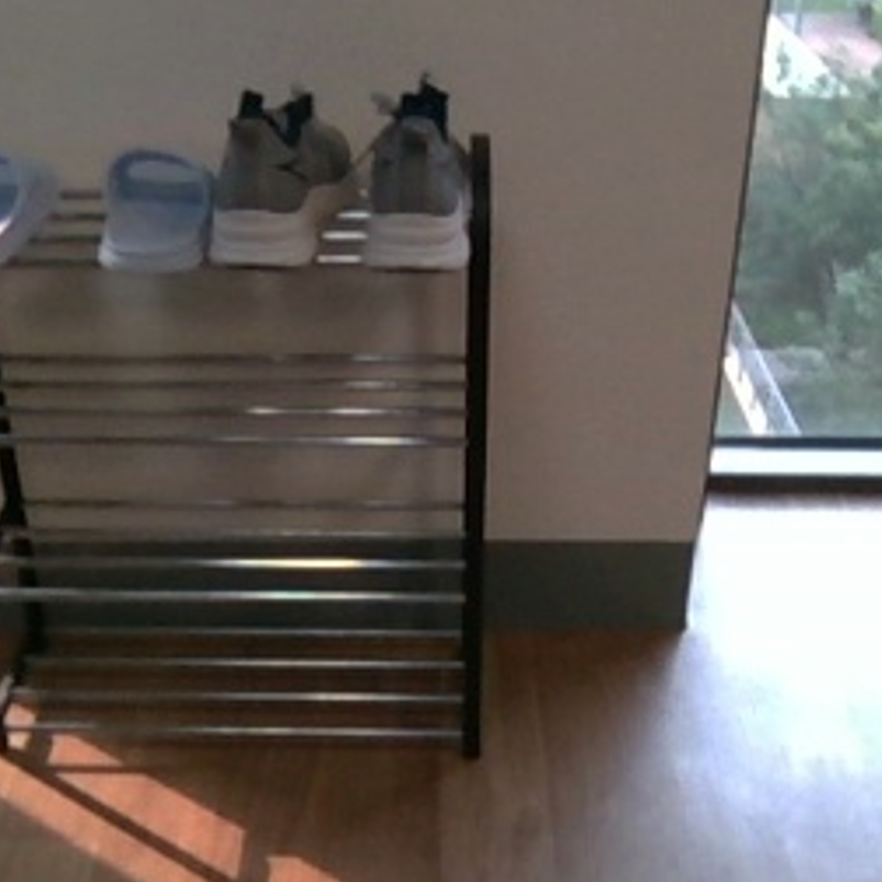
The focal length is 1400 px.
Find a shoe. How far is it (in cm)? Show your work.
Pixel: (285, 166)
Endpoints: (283, 110), (283, 264)
Span in the image = 264 − 110 = 154 px
Real span ≈ 12.2 cm
Distance from the camera = focal length × real span / span in the image = 1400 × 12.2 / 154 = 110.9 cm
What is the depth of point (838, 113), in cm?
157.8
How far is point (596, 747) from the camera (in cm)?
134.1
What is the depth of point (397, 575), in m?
1.44
